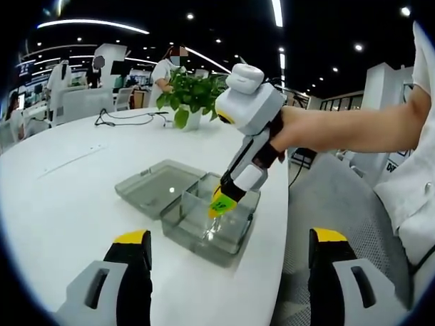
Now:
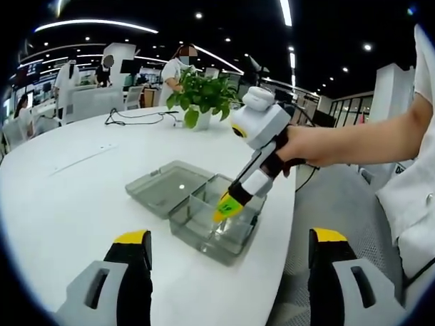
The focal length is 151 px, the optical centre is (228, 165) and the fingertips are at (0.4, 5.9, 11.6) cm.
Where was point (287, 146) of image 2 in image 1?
[283, 134]
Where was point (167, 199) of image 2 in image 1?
[159, 199]
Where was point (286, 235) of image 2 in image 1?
[283, 232]
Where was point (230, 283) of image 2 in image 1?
[228, 284]
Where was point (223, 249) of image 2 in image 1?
[219, 249]
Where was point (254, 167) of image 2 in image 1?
[246, 161]
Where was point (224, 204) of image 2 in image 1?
[218, 202]
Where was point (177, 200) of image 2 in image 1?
[169, 199]
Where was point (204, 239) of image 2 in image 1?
[198, 239]
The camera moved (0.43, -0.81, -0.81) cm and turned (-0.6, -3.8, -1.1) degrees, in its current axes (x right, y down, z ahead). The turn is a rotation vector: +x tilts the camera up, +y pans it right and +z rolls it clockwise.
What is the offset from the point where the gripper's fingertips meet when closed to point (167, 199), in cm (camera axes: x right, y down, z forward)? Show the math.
Match in image 1: (159, 199)
Lens distortion: small
Corrected for the turn = (159, 199) rotated by (0.6, 3.8, 1.1) degrees = (170, 195)
Disparity in y = 195 - 199 = -4 px, too small to triangulate
Depth ≈ 25.0 cm
Right of the camera ≈ -10.9 cm
Down from the camera ≈ 6.1 cm
Offset = (right, down, depth) - fingertips = (-10.9, 6.1, 25.0) - (0.4, 5.9, 11.6) = (-11.3, 0.2, 13.4) cm
Between the fingers? no
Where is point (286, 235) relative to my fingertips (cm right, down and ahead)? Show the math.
Match in image 1: (283, 232)
Lens distortion: too large to triangulate
Depth ≈ 26.3 cm
Right of the camera ≈ 11.6 cm
Down from the camera ≈ 13.9 cm
Offset = (right, down, depth) - fingertips = (11.6, 13.9, 26.3) - (0.4, 5.9, 11.6) = (11.2, 8.0, 14.7) cm
Between the fingers? no
